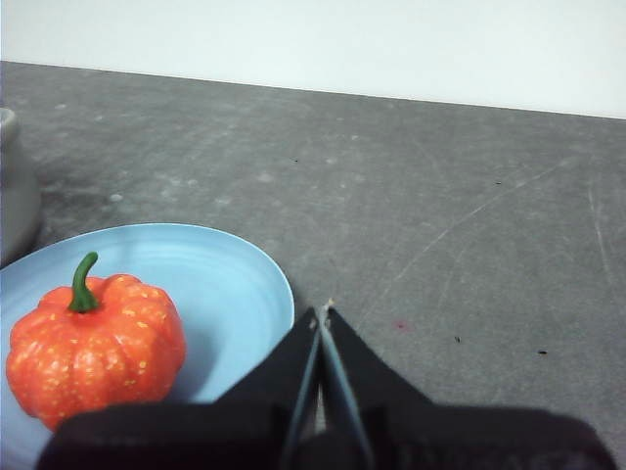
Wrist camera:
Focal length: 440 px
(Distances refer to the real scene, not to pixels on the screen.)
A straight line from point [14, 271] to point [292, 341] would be 0.273 metres long.
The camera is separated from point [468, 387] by 0.258 metres.
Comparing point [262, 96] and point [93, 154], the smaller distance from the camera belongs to point [93, 154].
